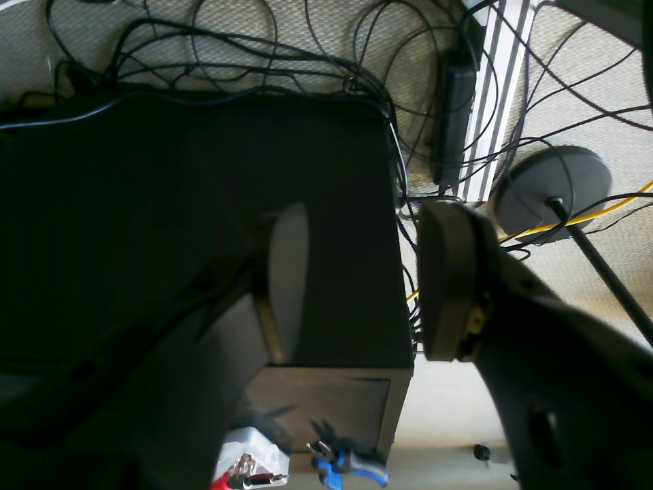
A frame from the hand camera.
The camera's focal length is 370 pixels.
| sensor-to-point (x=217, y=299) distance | 3.4 in |
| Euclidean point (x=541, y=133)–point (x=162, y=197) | 24.5 in |
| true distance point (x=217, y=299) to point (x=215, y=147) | 16.8 in |
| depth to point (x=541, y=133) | 24.9 in |
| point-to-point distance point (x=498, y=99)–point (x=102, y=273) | 22.3 in |
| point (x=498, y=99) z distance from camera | 21.8 in |
